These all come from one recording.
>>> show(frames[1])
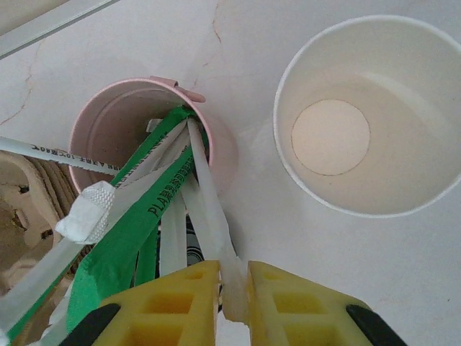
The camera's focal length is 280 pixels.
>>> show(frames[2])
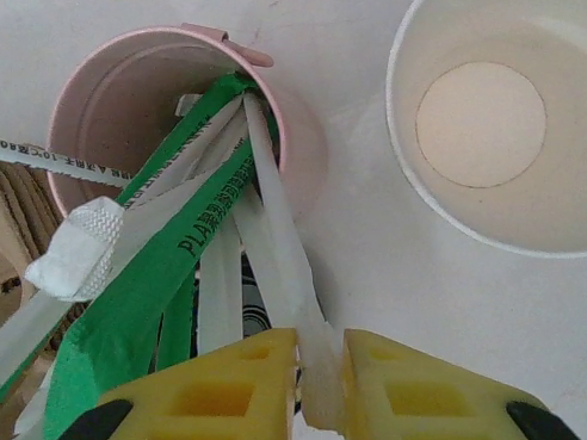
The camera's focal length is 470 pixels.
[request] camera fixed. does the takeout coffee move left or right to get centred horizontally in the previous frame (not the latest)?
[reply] Left.
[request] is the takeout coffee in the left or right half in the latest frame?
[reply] Right.
